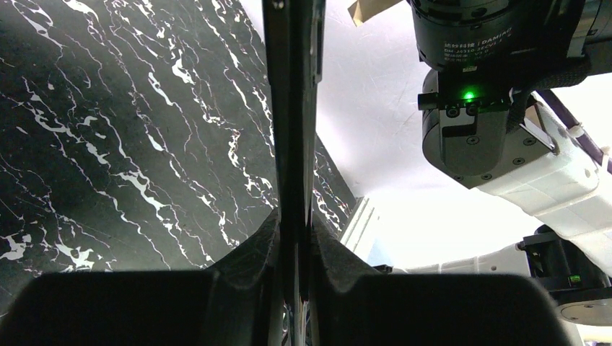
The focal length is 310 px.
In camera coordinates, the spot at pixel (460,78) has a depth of 180 mm.
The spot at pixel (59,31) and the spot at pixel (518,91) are 457 mm apart.
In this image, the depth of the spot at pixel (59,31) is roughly 357 mm.
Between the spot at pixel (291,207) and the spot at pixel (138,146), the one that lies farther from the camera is the spot at pixel (138,146).
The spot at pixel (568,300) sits 293 mm from the camera.
